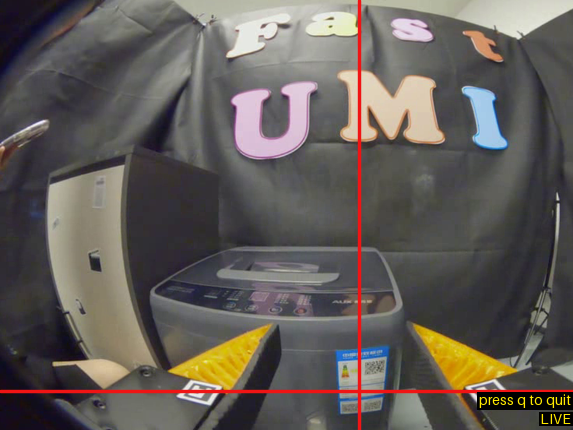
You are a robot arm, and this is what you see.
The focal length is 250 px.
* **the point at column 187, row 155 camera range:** 0.858m
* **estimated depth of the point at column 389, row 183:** 0.687m
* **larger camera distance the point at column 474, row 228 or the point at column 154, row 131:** the point at column 154, row 131
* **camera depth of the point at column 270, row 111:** 0.774m
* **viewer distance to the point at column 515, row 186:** 0.573m
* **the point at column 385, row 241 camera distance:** 0.696m
